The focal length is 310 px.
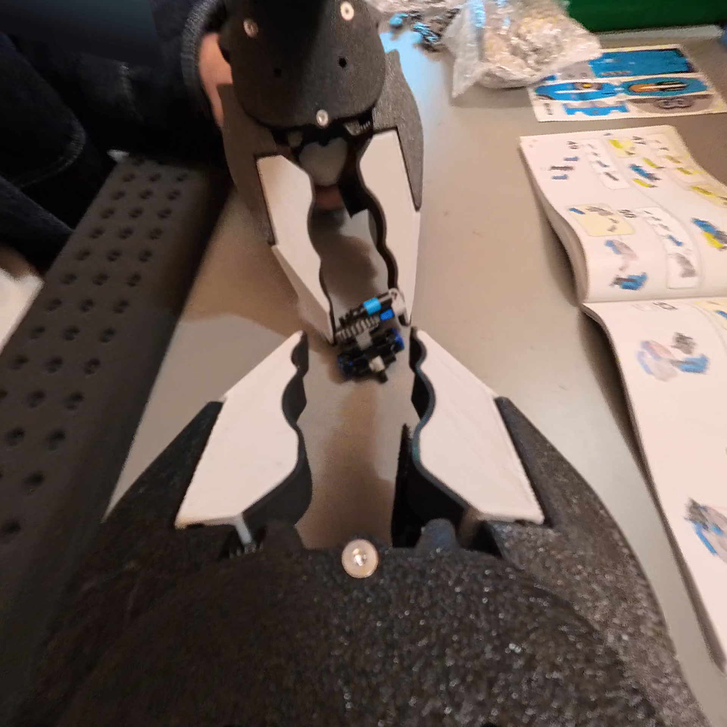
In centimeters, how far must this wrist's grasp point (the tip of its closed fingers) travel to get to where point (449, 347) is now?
7.1

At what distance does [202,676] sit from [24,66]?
387mm

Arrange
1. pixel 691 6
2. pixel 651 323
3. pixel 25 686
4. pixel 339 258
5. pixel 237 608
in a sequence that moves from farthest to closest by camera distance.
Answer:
1. pixel 691 6
2. pixel 339 258
3. pixel 651 323
4. pixel 25 686
5. pixel 237 608

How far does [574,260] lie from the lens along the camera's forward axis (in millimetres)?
208

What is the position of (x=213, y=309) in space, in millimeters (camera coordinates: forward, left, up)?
(219, 108, 39)

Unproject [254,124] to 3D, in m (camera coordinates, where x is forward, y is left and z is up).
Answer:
(0.147, 0.052, 0.115)

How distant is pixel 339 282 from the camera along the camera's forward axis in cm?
22.4

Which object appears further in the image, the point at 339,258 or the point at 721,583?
the point at 339,258

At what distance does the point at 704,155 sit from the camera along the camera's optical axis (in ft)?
0.837

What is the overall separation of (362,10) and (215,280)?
0.174m

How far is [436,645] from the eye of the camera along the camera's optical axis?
1.67 inches

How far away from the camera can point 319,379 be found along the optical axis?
7.55 inches

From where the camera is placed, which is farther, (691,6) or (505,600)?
(691,6)

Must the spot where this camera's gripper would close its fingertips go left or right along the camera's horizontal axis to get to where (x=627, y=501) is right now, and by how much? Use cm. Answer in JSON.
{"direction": "right", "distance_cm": 13.4}

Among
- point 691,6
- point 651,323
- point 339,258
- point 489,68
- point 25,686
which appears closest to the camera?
point 25,686

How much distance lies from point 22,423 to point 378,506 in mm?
199

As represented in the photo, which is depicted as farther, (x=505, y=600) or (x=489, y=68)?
(x=489, y=68)

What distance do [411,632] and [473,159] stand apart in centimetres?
33.2

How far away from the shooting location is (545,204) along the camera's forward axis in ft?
0.780

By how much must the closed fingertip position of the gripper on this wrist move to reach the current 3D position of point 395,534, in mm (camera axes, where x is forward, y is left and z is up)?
(1, -17, -101)

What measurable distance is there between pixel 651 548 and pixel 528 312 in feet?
0.451

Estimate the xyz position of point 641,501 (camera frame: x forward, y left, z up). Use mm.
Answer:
(153, -140, -70)

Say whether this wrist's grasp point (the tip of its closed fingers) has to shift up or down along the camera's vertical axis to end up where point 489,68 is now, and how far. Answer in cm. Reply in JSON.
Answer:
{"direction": "up", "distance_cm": 25.5}

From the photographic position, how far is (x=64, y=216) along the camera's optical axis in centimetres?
27.7

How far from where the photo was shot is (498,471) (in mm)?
70

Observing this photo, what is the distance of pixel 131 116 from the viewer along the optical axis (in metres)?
0.243

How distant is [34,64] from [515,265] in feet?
1.304
